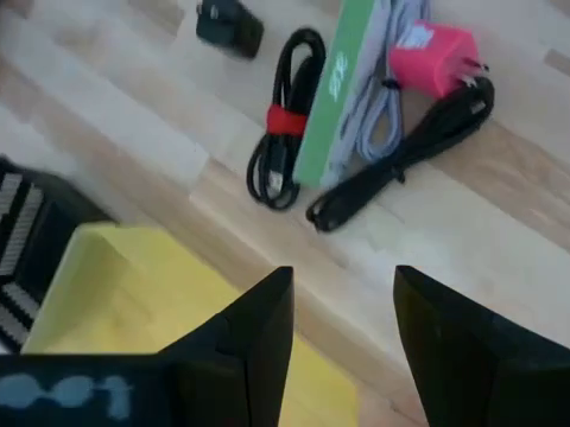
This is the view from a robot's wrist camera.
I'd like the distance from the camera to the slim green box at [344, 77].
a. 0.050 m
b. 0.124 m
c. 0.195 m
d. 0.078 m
c

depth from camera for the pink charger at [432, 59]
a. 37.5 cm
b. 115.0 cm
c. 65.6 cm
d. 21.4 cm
d

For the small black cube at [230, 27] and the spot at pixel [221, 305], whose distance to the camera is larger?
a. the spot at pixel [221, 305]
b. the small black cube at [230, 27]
a

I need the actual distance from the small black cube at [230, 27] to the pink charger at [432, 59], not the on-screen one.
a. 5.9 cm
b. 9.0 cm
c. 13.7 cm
c

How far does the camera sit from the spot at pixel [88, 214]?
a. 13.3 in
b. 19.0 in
a

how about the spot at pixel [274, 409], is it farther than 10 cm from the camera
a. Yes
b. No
b

